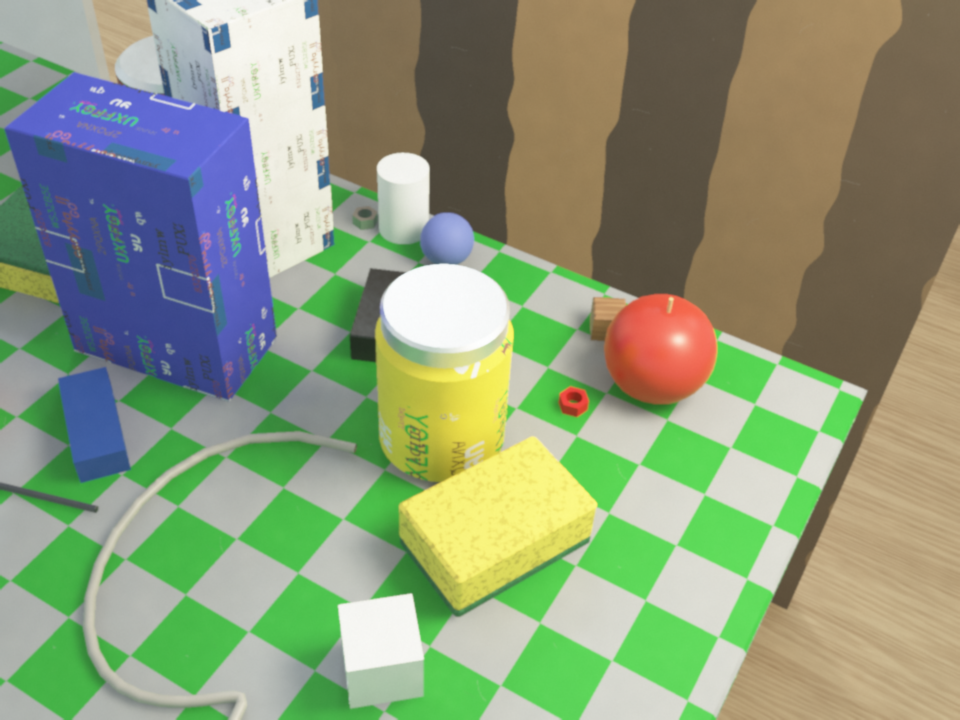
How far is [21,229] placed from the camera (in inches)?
28.66

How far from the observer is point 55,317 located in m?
0.714

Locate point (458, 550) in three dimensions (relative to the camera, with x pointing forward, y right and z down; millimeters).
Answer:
(558, -11, 97)

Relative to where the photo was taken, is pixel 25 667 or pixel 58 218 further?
pixel 58 218

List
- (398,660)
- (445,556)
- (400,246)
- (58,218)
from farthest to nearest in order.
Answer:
1. (400,246)
2. (58,218)
3. (445,556)
4. (398,660)

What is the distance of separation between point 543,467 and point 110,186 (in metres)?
0.274

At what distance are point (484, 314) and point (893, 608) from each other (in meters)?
1.081

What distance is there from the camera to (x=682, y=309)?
0.652 m

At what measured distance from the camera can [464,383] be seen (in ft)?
1.867

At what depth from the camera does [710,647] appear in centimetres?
56.5

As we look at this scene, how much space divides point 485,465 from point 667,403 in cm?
13.3

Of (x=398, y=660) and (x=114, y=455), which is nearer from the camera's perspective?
(x=398, y=660)

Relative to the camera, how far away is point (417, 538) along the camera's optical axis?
57.2 cm

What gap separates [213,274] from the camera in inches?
23.73

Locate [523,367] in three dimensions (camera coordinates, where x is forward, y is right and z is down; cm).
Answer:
(70.0, 2.8, 0.5)

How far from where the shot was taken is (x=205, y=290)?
604 millimetres

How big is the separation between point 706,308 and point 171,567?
74.8cm
